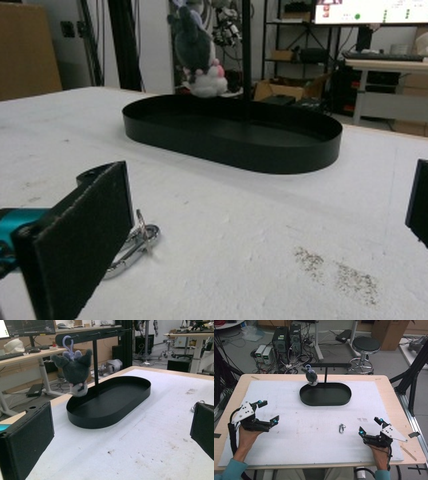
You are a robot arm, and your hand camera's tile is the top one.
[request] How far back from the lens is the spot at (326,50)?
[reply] 267 centimetres
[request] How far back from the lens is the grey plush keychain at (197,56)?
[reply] 43 centimetres
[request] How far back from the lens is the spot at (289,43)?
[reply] 306 centimetres
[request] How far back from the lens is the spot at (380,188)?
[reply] 25 centimetres
